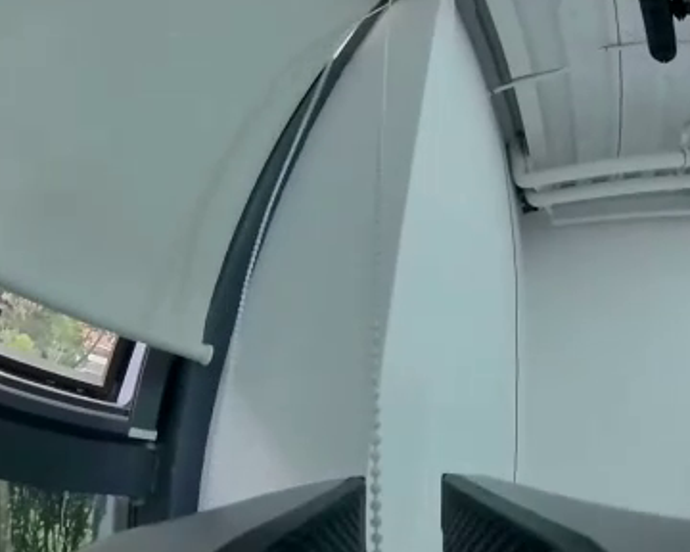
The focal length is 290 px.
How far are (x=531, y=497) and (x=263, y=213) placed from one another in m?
0.435

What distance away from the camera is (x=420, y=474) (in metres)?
0.200

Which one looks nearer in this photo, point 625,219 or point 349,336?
point 349,336

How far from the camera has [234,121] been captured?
44.6 cm

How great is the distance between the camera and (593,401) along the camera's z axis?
1063mm

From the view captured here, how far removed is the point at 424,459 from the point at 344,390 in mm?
100

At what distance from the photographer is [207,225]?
0.391 meters

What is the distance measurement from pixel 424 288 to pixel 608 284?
5.967 feet

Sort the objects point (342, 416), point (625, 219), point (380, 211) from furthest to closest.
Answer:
point (625, 219) > point (380, 211) > point (342, 416)

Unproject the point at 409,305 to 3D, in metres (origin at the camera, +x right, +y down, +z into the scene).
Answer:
(0.053, 0.024, 0.236)

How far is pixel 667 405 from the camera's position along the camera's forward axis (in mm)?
804

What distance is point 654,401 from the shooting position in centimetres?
86.0

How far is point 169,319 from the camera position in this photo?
1.033ft

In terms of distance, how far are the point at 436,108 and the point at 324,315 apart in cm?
33.9

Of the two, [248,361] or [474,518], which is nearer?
[474,518]

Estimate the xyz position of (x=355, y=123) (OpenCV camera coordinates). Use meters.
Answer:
(0.009, -0.227, 0.425)

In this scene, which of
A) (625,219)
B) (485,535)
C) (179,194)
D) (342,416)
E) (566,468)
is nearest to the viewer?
(485,535)

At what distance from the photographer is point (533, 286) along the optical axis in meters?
1.596

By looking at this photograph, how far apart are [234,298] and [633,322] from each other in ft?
6.249

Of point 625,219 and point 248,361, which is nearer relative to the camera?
point 248,361

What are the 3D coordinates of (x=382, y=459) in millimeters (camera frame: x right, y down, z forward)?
(21, 122, 167)

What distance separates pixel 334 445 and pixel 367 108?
45.3 cm

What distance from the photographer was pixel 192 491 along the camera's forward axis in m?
0.260
